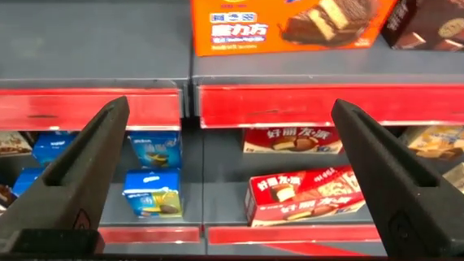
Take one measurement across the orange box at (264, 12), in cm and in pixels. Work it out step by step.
Physical span: about 17.2 cm
Edges: (192, 12), (388, 12)
Apparent span = 388 - 192 = 196 px
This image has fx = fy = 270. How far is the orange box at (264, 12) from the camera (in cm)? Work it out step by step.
Depth = focal length * physical span / apparent span = 270 * 17.2 / 196 = 23.7 cm
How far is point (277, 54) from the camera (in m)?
0.257
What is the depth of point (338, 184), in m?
0.495
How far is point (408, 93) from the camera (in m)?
0.236
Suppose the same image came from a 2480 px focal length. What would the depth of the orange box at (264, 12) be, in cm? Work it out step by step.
Depth = focal length * physical span / apparent span = 2480 * 17.2 / 196 = 217.6 cm
